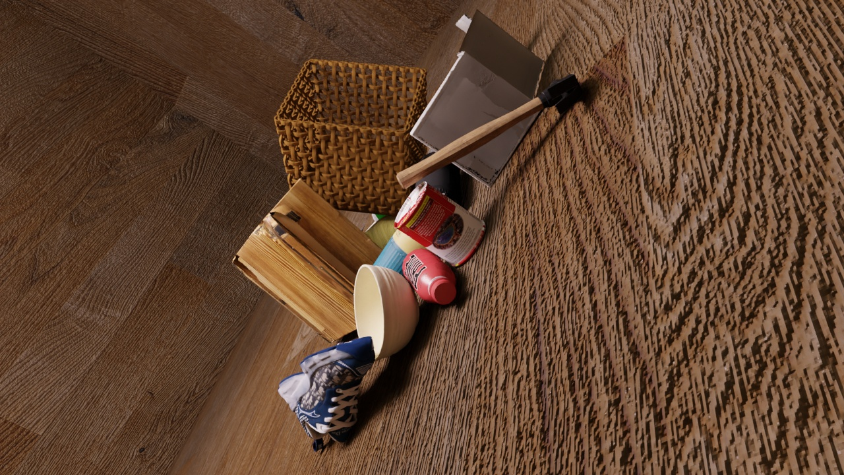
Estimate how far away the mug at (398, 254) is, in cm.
109.9
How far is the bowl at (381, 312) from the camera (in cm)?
95.4
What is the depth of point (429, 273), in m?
0.897
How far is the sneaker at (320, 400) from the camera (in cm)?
94.1
